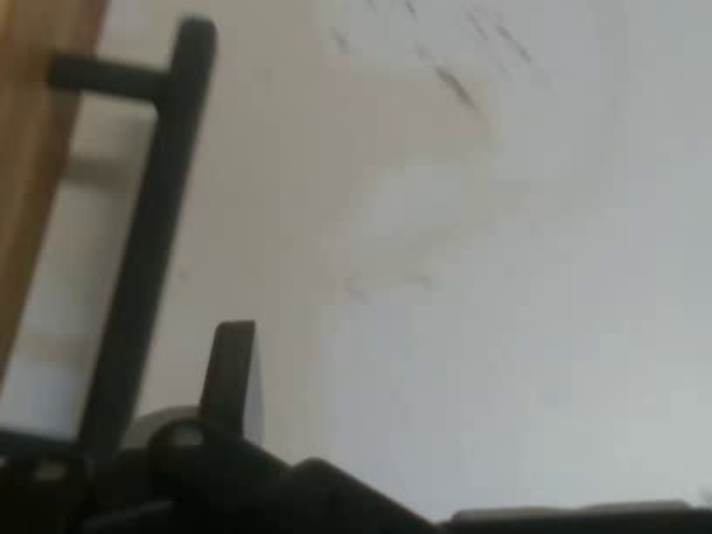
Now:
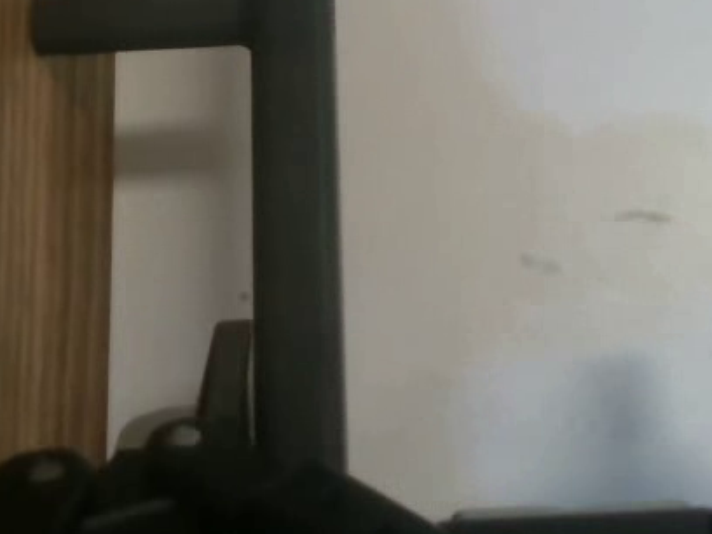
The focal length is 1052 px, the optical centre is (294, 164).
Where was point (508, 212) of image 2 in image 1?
[344, 258]
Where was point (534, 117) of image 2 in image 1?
[371, 209]
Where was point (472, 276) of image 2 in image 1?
[315, 289]
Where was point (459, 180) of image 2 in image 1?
[321, 234]
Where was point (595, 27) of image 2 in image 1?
[416, 168]
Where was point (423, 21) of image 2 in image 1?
[321, 142]
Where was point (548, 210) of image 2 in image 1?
[367, 262]
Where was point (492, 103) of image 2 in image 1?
[349, 196]
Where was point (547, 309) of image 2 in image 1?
[353, 316]
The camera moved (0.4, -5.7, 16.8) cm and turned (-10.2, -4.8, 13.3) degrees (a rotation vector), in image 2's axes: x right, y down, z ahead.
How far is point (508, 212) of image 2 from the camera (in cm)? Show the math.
Same point in image 1: (344, 258)
Lens distortion: small
Corrected for the turn = (344, 258) rotated by (10.2, 4.8, -13.3) degrees = (431, 47)
Parallax in y = 47 - 212 = -165 px
Pixels from centre = 47 - 164 = -117 px
Depth = (focal length * move down - pixels from centre * move ahead) / parallax = (1052 * (-5.7) - (-117) * 16.8) / (-165) = (-5996.4 - (-1965.6)) / (-165) = -4030.8 / (-165) = 24.4 cm
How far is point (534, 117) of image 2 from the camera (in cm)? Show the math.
Same point in image 1: (371, 209)
Lens distortion: small
Corrected for the turn = (371, 209) rotated by (10.2, 4.8, -13.3) degrees = (448, -8)
Parallax in y = -8 - 117 = -125 px
Pixels from centre = -8 - 164 = -172 px
Depth = (focal length * move down - pixels from centre * move ahead) / parallax = (1052 * (-5.7) - (-172) * 16.8) / (-125) = (-5996.4 - (-2889.6)) / (-125) = -3106.8 / (-125) = 24.9 cm
